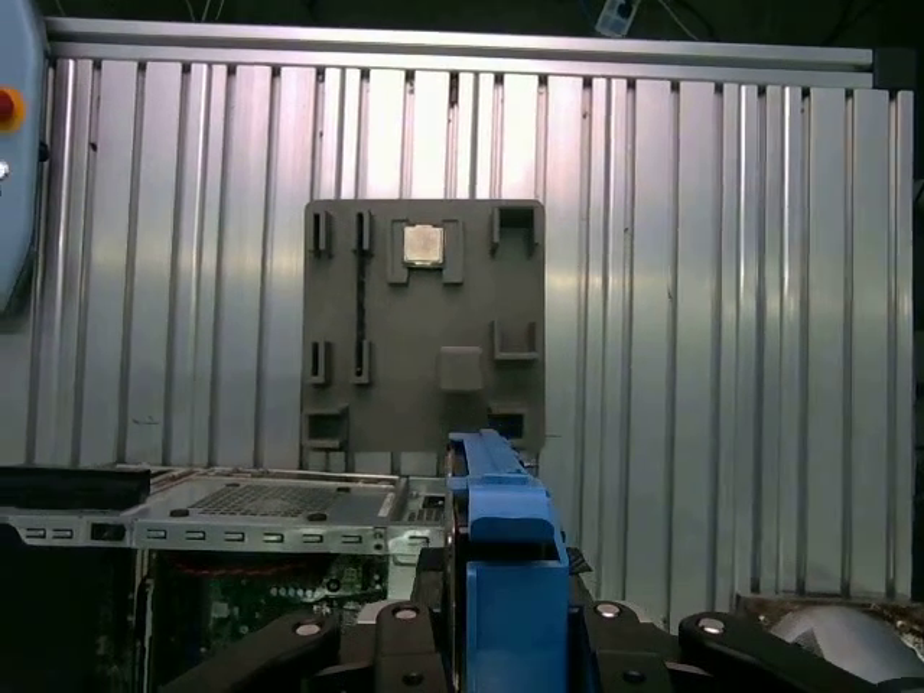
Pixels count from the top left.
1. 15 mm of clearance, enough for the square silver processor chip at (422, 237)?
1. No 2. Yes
1
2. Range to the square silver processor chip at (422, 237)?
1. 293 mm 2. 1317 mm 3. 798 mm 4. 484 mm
4
